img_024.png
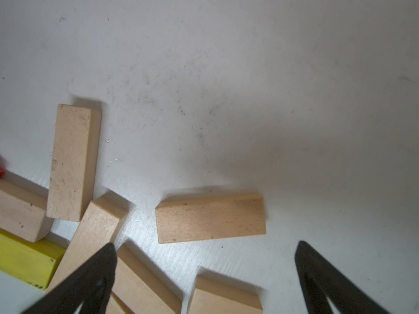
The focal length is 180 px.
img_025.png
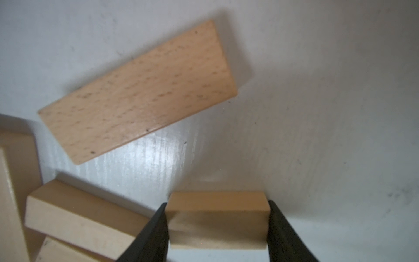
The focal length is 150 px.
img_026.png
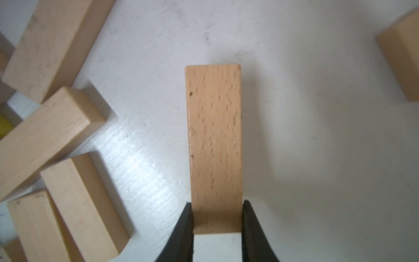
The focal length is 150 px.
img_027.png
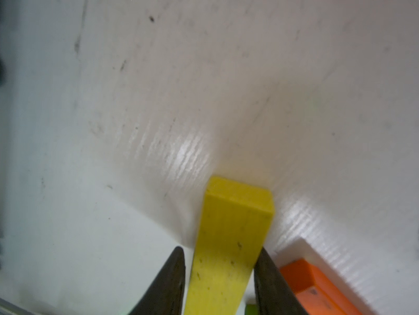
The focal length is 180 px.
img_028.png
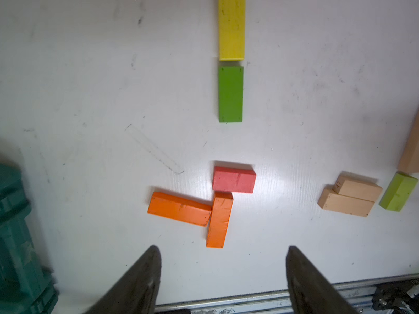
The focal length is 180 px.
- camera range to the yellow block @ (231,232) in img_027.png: 7 cm
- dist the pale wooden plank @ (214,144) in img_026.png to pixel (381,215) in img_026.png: 17 cm
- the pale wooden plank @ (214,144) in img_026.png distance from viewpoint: 8 cm
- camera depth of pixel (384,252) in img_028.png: 32 cm
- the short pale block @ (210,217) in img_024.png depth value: 15 cm
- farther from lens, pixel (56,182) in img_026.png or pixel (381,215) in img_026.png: Pixel (381,215) in img_026.png
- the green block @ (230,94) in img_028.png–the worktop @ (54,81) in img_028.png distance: 20 cm
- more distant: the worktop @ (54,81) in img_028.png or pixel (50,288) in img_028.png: Pixel (50,288) in img_028.png
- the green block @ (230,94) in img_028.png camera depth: 21 cm
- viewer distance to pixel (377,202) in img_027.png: 7 cm
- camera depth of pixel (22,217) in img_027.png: 12 cm
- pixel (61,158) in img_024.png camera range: 14 cm
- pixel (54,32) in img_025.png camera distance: 7 cm
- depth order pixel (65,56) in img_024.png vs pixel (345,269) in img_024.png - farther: Pixel (345,269) in img_024.png
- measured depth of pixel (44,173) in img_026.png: 11 cm
